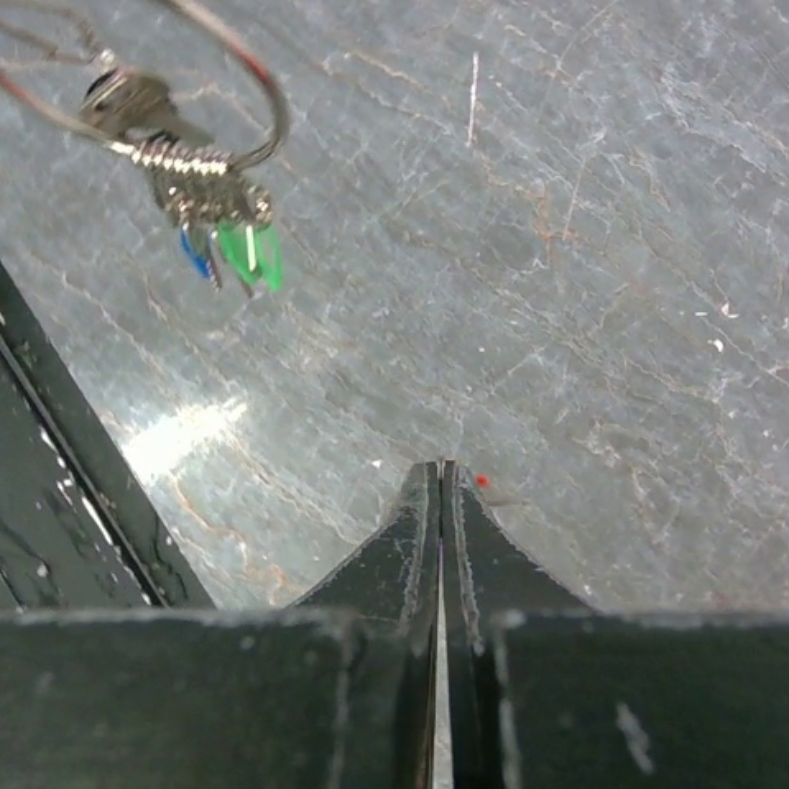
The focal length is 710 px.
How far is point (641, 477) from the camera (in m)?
0.444
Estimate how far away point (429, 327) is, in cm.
44.7
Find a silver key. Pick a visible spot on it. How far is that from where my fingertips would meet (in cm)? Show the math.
Where the fingertips would meet: pixel (441, 480), depth ~ 14.9 cm
Silver key: pixel (127, 106), depth ~ 21.1 cm
Ahead = object depth - fingertip depth = 21.1 - 14.9 = 6.2 cm
Right of the fingertips ~ -9.5 cm
Down from the fingertips ~ -10.4 cm
Distance = sqrt(ahead**2 + right**2 + down**2) = sqrt(6.2**2 + (-9.5)**2 + (-10.4)**2) = 15.4 cm
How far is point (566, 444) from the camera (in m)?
0.443
